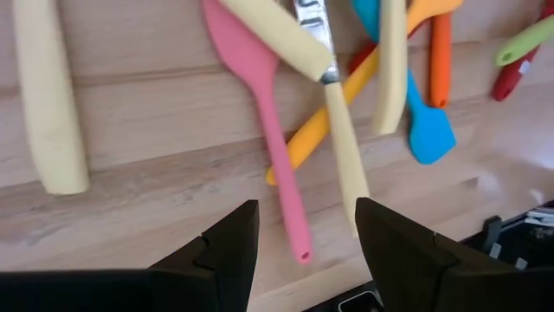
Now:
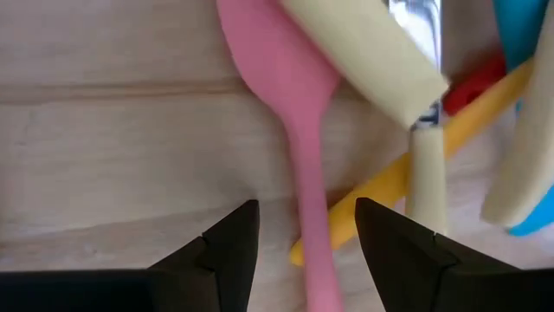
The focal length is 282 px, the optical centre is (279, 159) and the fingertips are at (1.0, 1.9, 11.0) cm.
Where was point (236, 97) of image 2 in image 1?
[222, 75]
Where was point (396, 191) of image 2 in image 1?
[322, 129]
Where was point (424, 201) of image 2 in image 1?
[340, 133]
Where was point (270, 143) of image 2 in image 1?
[245, 103]
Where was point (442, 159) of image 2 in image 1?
[344, 103]
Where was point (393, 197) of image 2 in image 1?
[321, 133]
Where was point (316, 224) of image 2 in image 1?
[280, 156]
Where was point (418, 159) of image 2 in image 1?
[329, 104]
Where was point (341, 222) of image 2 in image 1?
[294, 152]
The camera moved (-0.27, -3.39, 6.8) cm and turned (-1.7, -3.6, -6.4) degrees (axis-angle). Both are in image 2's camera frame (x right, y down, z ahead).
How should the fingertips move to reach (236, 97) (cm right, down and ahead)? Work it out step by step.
In image 1: (222, 75)
Lens distortion: small
Without the rotation = (222, 75) rotated by (1.7, 3.6, 6.4) degrees = (250, 62)
Parallax in y = 62 − 97 = -35 px
Pixels from centre = 62 − 159 = -97 px
Depth = (focal length × move down − pixels from centre × move ahead) / parallax = (282 × (-3.39) − (-97) × 6.8) / (-35) = (-955.98 − (-659.6)) / (-35) = -296.38 / (-35) = 8.5 cm
Right of the camera = (x − centre x) × depth / focal length = (236 − 279) × 8.5 / 282 = -1.3 cm
Down from the camera = (y − centre y) × depth / focal length = (97 − 159) × 8.5 / 282 = -1.9 cm
Offset = (right, down, depth) − fingertips = (-1.3, -1.9, 8.5) − (1.0, 1.9, 11.0) = (-2.3, -3.8, -2.5) cm
Would the fingertips close on that exact spot? no
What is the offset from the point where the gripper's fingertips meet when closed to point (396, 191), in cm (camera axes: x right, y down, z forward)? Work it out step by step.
In image 1: (322, 129)
Lens distortion: small
Without the rotation = (322, 129) rotated by (1.7, 3.6, 6.4) degrees = (344, 126)
Parallax in y = 126 − 191 = -65 px
Pixels from centre = 126 − 159 = -33 px
Depth = (focal length × move down − pixels from centre × move ahead) / parallax = (282 × (-3.39) − (-33) × 6.8) / (-65) = (-955.98 − (-224.4)) / (-65) = -731.58 / (-65) = 11.3 cm
Right of the camera = (x − centre x) × depth / focal length = (396 − 279) × 11.3 / 282 = 4.7 cm
Down from the camera = (y − centre y) × depth / focal length = (191 − 159) × 11.3 / 282 = 1.3 cm
Offset = (right, down, depth) − fingertips = (4.7, 1.3, 11.3) − (1.0, 1.9, 11.0) = (3.7, -0.6, 0.3) cm
Would the fingertips close on that exact spot? maybe
